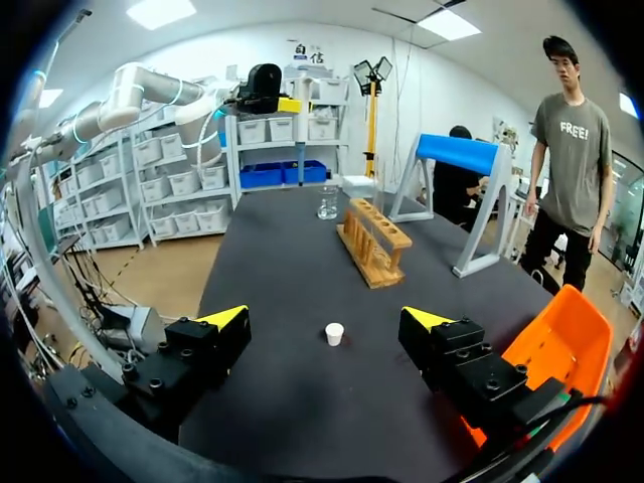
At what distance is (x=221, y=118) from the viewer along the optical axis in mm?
1852

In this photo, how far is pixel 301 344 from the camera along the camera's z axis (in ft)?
0.822

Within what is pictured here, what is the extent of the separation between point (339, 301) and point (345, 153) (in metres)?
2.227

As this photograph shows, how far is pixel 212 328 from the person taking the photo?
2.66 inches

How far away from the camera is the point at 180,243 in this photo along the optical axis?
200.4 cm

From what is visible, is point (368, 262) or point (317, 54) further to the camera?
point (317, 54)

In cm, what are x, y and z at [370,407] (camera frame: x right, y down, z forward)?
(4.8, 18.4, 16.9)

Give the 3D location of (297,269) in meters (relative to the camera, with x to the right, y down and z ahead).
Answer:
(-0.056, 0.065, 0.405)

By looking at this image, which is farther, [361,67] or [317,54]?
[317,54]

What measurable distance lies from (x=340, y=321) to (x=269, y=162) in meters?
2.454

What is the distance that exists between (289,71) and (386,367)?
2740 millimetres

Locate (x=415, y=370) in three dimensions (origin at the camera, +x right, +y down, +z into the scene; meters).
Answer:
(0.108, 0.165, 0.204)

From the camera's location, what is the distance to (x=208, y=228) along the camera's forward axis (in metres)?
2.000

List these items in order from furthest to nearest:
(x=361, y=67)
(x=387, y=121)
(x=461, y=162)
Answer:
(x=387, y=121)
(x=361, y=67)
(x=461, y=162)

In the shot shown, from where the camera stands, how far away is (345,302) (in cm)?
32.4

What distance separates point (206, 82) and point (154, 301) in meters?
2.052

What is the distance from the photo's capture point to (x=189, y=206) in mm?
2102

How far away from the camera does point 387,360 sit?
22.4cm

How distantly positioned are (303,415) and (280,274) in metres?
0.263

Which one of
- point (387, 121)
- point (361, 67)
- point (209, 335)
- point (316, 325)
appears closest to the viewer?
point (209, 335)

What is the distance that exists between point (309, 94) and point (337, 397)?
437 mm

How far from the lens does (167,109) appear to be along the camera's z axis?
1.405 meters

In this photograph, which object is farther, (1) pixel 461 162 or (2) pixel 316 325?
(1) pixel 461 162
